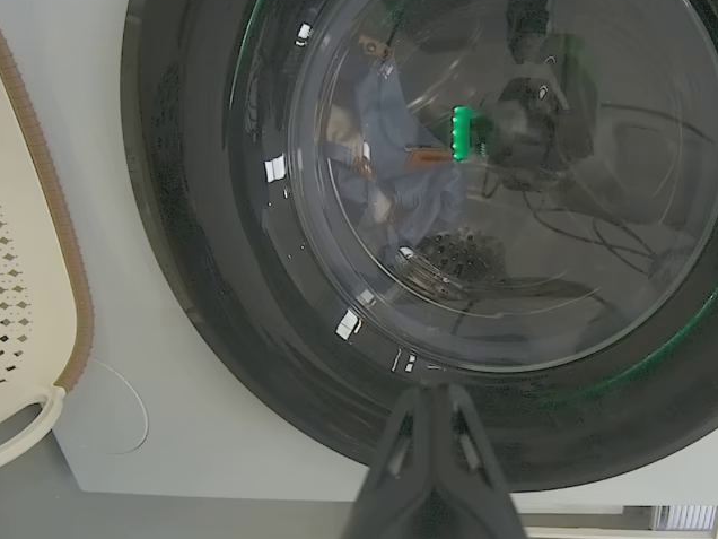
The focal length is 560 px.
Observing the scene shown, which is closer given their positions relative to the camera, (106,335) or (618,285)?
(618,285)

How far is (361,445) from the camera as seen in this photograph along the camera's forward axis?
0.41m

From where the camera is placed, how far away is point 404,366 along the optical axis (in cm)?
39.9

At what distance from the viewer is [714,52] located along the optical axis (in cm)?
28.7

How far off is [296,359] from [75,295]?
0.582 feet

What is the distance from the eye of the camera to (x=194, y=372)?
0.47 meters

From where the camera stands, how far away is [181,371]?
475mm

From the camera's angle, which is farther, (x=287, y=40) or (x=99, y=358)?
(x=99, y=358)

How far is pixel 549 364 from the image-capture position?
1.235 ft

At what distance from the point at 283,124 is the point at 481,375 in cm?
22.0

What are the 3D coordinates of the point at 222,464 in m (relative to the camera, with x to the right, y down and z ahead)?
(-0.122, 0.177, 0.505)

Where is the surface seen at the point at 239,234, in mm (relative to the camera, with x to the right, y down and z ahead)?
(-76, -22, 374)

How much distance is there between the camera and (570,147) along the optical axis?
0.34 m

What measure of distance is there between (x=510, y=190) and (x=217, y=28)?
20.3cm

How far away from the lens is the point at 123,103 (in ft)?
1.21

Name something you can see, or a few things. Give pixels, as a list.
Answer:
- clothes [393, 172]

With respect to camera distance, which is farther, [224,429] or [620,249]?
[224,429]

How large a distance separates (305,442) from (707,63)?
0.41 m
